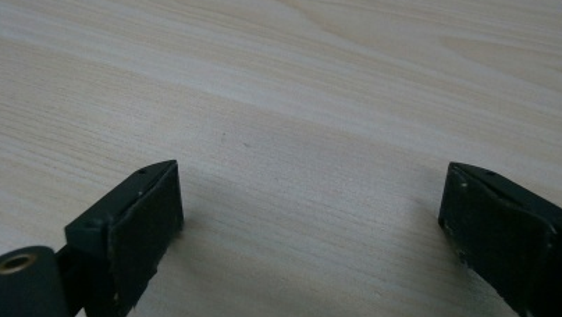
* **pixel (113, 181) camera range (m):** 0.11
* **pixel (486, 15) depth (from camera) (m):** 0.15
* **farther from camera (pixel (500, 59) vs pixel (36, 202)):** pixel (500, 59)
* **pixel (36, 202) to pixel (527, 96) straight line (m):** 0.20
* **pixel (63, 205) vs pixel (527, 96) closest:** pixel (63, 205)
* **pixel (113, 181) ↔ pixel (486, 15) distance (m):** 0.19
* **measured distance pixel (500, 59) to pixel (287, 45) (m):** 0.10
* **viewer distance to pixel (287, 45) (m):** 0.14
